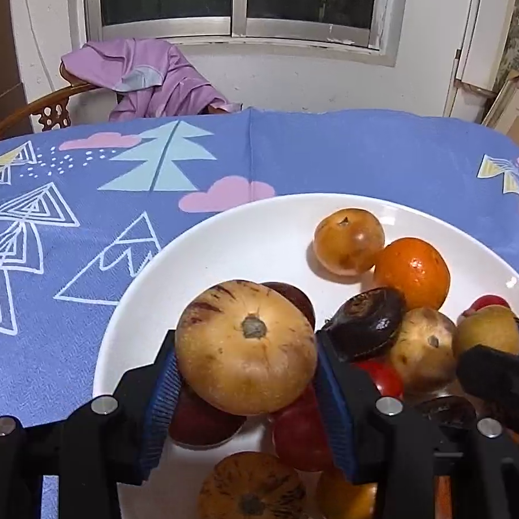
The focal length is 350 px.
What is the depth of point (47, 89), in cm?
102.3
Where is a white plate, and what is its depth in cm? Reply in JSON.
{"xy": [261, 242], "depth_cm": 21.9}
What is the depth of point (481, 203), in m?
0.304
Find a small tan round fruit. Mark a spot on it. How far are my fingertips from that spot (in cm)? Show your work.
Where the fingertips would meet: pixel (244, 344), depth ~ 13.1 cm
Small tan round fruit: pixel (245, 350), depth ~ 9.8 cm
Ahead = object depth - fingertip depth = 9.8 - 13.1 = -3.3 cm
Right of the fingertips ~ 0.0 cm
Down from the fingertips ~ -0.7 cm
Distance = sqrt(ahead**2 + right**2 + down**2) = sqrt((-3.3)**2 + 0.0**2 + (-0.7)**2) = 3.4 cm
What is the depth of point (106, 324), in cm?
19.1
